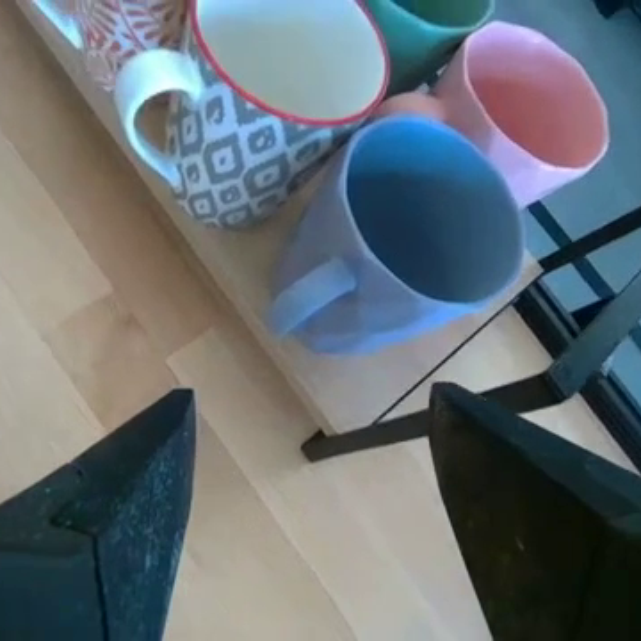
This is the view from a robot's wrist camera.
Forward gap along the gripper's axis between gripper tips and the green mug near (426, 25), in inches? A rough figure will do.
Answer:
8 inches.
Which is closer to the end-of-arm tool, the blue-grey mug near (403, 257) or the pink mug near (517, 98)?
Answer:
That would be the blue-grey mug.
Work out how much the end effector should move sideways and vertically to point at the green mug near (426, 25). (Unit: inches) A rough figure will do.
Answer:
3 inches right and 4 inches up should do it.
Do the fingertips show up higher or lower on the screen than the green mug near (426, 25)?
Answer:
In the picture, the fingertips appear lower than the green mug near (426, 25).
